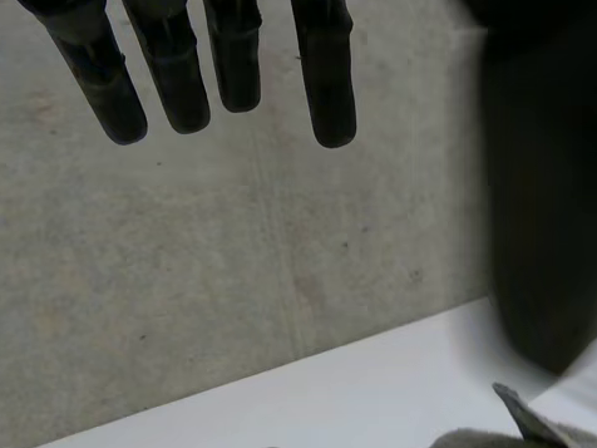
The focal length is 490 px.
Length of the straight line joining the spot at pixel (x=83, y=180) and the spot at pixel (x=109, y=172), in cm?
~3 cm
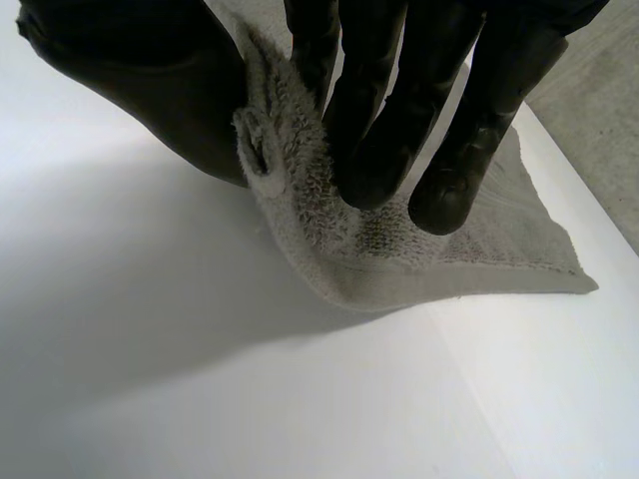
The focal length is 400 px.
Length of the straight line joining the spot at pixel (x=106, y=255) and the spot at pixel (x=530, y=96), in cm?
~70 cm
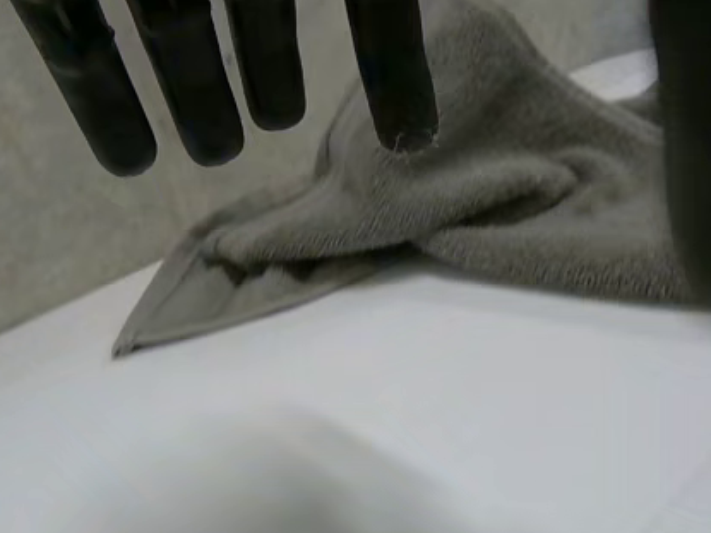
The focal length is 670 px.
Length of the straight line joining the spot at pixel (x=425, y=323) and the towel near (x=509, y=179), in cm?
~9 cm
